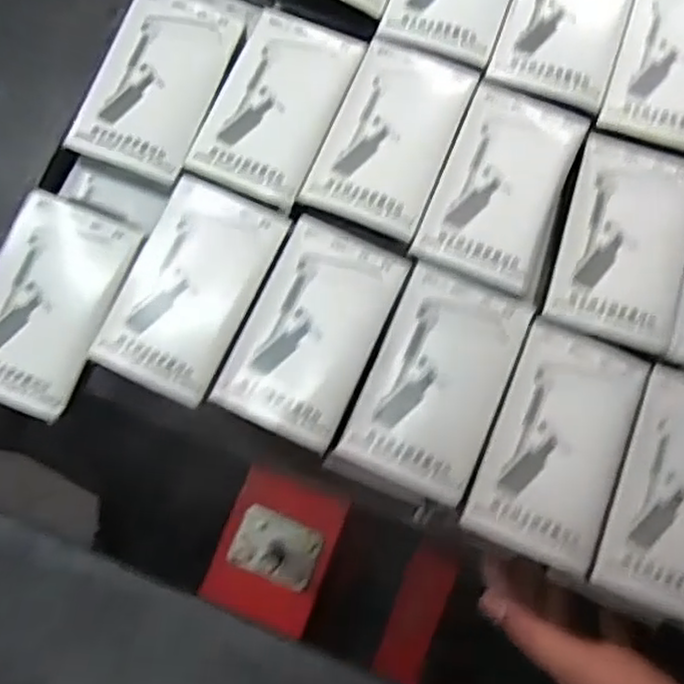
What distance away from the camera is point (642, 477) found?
38.2cm

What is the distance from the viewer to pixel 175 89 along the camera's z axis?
15.97 inches

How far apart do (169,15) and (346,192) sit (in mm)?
156

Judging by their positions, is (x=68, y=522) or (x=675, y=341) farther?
(x=68, y=522)

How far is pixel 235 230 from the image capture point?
0.392 m

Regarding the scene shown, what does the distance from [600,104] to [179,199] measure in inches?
9.84

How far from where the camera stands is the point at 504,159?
40.2 cm

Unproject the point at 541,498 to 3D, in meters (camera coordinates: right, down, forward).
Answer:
(0.102, 0.080, 0.377)

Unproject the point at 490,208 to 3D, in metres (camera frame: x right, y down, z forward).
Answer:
(0.083, -0.075, 0.397)

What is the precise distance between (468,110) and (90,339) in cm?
25.1

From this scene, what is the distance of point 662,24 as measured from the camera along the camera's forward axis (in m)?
0.428

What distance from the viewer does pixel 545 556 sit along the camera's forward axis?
0.371 metres

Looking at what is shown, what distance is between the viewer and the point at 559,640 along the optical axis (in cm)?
38.1

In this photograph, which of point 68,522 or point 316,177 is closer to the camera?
point 316,177

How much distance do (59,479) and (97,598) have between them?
232mm

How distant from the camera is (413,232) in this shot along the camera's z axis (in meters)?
0.394

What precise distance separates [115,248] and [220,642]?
11.03 inches

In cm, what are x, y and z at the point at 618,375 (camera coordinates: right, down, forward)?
(14.8, 1.7, 38.9)

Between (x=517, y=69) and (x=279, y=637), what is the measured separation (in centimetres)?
40.1

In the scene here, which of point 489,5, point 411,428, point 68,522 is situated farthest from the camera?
point 68,522

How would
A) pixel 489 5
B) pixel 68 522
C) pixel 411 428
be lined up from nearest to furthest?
pixel 411 428, pixel 489 5, pixel 68 522

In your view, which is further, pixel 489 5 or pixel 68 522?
pixel 68 522

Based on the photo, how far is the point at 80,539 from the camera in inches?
26.63
